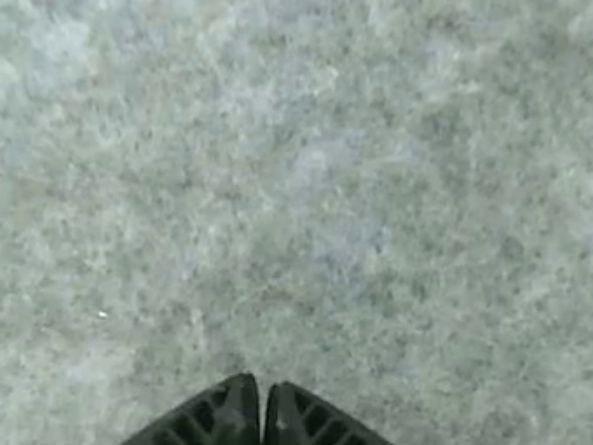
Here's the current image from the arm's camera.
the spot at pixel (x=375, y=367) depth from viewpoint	13.4 centimetres
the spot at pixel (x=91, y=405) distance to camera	13.1 centimetres
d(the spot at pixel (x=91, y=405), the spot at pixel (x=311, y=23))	7.6 centimetres
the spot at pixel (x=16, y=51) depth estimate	13.8 centimetres
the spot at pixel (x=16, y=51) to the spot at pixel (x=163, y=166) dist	3.1 centimetres
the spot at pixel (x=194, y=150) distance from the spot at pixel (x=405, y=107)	3.8 centimetres
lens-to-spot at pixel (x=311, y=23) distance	14.1 centimetres
